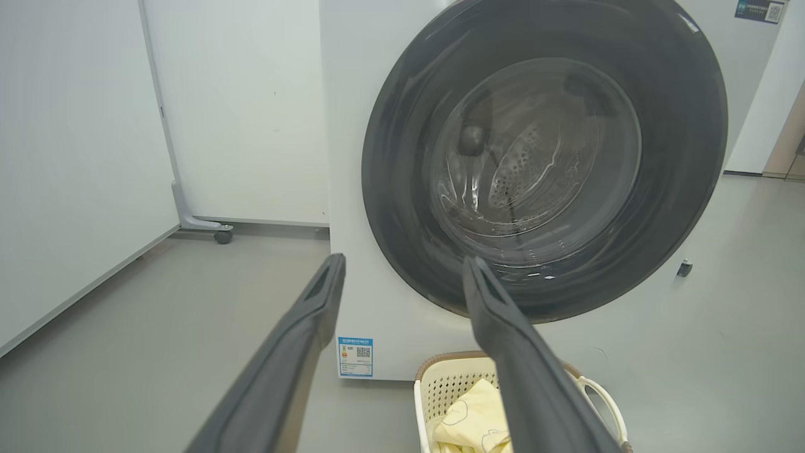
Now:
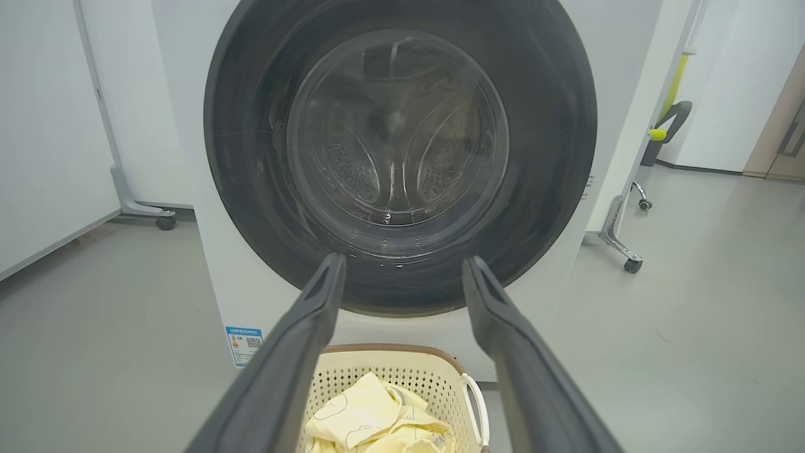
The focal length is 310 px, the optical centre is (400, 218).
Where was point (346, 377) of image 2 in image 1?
[462, 384]
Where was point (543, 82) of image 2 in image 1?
[680, 105]
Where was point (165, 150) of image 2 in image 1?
[226, 166]
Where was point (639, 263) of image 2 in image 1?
[689, 266]
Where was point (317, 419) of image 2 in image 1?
[448, 424]
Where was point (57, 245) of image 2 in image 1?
[127, 261]
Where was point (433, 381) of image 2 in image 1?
hidden
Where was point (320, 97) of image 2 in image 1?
[462, 119]
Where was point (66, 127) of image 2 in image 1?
[136, 145]
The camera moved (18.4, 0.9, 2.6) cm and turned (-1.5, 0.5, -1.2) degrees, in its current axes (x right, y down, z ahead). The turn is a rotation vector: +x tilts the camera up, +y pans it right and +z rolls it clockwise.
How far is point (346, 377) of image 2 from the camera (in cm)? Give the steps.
In image 1: (462, 384)
Lens distortion: small
Corrected for the turn = (462, 384) rotated by (1.5, -0.5, 1.2) degrees = (455, 375)
Shift in x = 455 - 346 = 109 px
Pixels from centre = 455 - 400 = 55 px
Depth = (focal length * move right - pixels from centre * move ahead) / shift = (310 * 18.4 - 55 * 2.6) / 109 = (5704 - 143) / 109 = 5561 / 109 = 51.0 cm
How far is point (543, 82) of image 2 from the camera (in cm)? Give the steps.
In image 1: (680, 105)
Lens distortion: too large to triangulate
Depth ~ 33.6 cm
